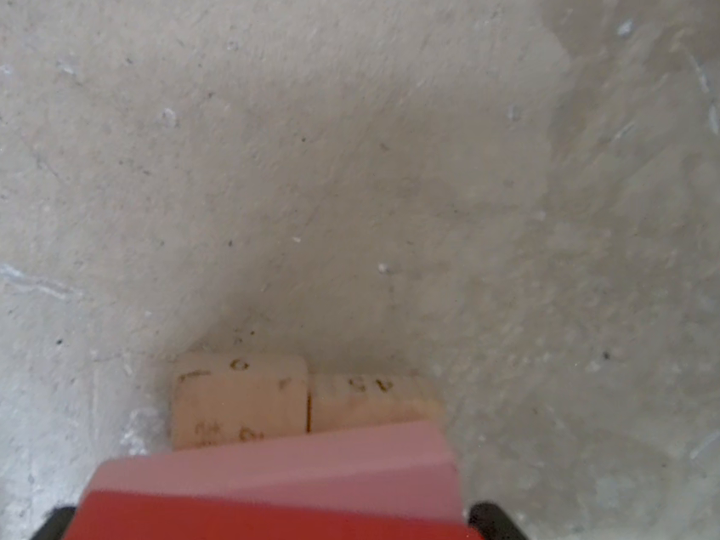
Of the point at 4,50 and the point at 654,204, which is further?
the point at 654,204

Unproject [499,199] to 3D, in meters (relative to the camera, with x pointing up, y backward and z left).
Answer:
(0.014, -0.123, -0.027)

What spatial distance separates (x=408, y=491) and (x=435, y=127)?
0.064 meters

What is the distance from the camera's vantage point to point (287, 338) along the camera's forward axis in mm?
119

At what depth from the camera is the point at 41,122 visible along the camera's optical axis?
0.105 m

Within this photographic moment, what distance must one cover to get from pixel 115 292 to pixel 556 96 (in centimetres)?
9.7

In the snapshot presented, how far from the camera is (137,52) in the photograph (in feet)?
0.348

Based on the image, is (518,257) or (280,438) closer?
(280,438)

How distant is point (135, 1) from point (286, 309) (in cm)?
6.5

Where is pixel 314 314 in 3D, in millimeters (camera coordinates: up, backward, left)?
(-8, -119, 10)

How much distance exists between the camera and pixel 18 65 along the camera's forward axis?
0.336 feet

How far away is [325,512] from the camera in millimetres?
90

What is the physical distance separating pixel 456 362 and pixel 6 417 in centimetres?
9.3

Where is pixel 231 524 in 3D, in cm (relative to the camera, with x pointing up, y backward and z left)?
(-3.3, -8.3, 1.9)

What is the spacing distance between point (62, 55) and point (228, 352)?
65 mm

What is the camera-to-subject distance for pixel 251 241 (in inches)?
4.53

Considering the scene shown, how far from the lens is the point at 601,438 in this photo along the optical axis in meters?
0.133

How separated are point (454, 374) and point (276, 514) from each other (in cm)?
5.1

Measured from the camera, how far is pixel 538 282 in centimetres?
12.6

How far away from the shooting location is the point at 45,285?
4.28 inches

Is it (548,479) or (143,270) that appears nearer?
(143,270)
